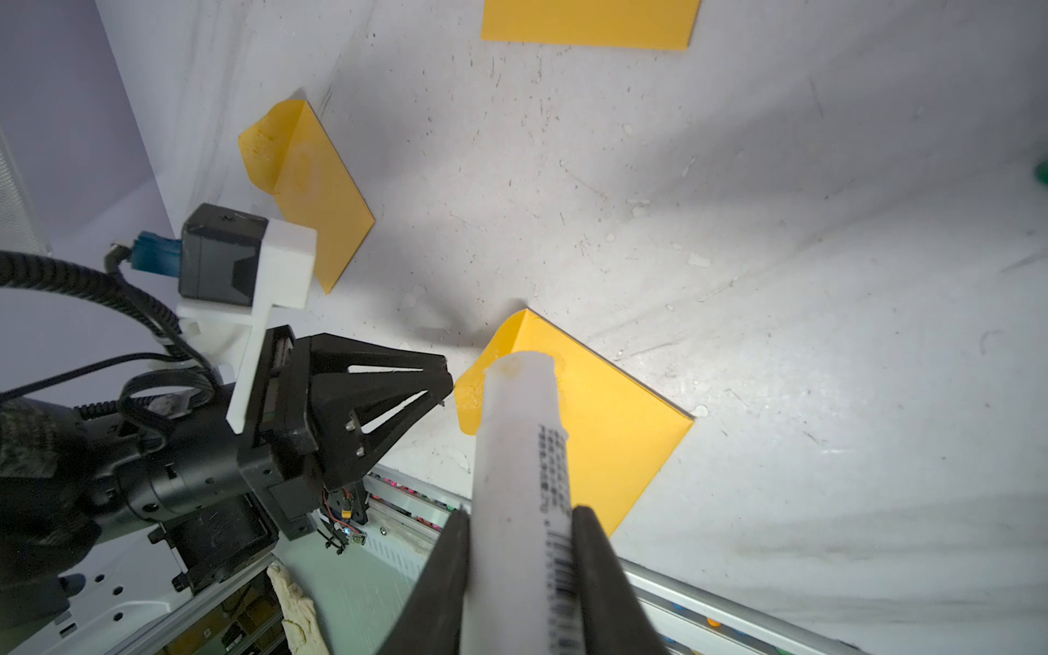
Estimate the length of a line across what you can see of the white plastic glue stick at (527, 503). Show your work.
True size ≈ 2.3 cm
Opposite edges: (472, 503), (570, 503)
Apparent size = 570 - 472 = 98 px
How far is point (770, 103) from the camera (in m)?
0.145
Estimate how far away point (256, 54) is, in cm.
32.0
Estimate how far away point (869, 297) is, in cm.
14.4
